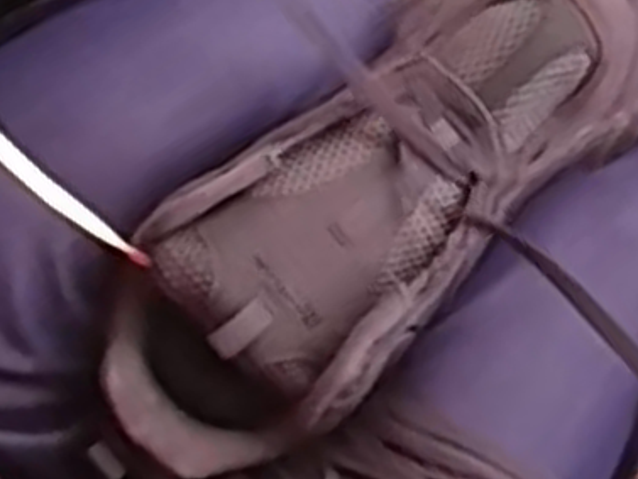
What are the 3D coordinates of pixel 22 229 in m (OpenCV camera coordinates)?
(-0.106, -0.004, 0.451)

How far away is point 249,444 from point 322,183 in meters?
0.109

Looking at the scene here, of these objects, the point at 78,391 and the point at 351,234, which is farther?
the point at 78,391

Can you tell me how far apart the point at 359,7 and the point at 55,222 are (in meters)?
0.143

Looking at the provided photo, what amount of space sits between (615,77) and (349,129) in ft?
0.364

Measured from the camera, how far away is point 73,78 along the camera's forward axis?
0.465 meters

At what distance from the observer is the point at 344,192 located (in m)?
0.444

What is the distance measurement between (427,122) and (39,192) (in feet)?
0.468

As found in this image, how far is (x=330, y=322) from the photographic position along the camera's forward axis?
445 mm

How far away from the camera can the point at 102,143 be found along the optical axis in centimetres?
45.6

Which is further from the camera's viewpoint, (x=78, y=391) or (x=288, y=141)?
(x=78, y=391)

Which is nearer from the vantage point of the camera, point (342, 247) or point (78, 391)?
point (342, 247)

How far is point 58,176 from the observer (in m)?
0.456

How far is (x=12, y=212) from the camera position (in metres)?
0.450

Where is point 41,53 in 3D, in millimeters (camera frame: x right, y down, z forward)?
(-106, -71, 476)

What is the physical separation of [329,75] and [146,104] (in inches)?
2.78

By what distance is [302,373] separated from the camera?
0.449 m

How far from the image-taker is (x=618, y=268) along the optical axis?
1.505 ft

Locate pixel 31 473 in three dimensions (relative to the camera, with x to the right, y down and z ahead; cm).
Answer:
(-10.8, 8.8, 47.7)

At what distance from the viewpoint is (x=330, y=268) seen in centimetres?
44.4

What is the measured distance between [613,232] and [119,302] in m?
0.192
